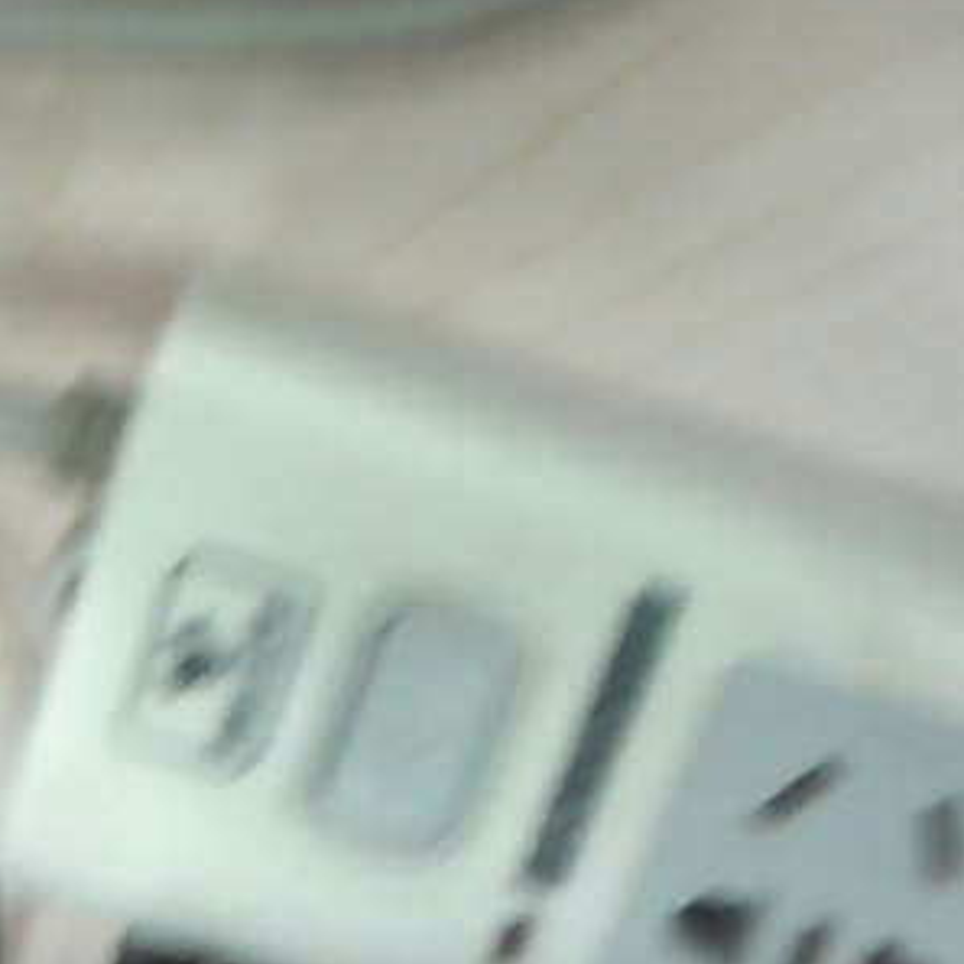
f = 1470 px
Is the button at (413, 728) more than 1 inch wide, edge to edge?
Nope.

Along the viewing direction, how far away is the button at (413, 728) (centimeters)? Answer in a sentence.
From the viewpoint of this photo, the button at (413, 728) is 12.8 centimeters away.

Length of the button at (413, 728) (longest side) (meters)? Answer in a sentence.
Taking its longest dimension, the button at (413, 728) measures about 0.023 meters.

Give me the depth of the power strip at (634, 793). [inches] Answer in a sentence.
The distance from the camera to the power strip at (634, 793) is 5.1 inches.

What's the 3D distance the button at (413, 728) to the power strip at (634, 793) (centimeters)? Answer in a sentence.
The 3D distance between the button at (413, 728) and the power strip at (634, 793) comes to 2.0 centimeters.

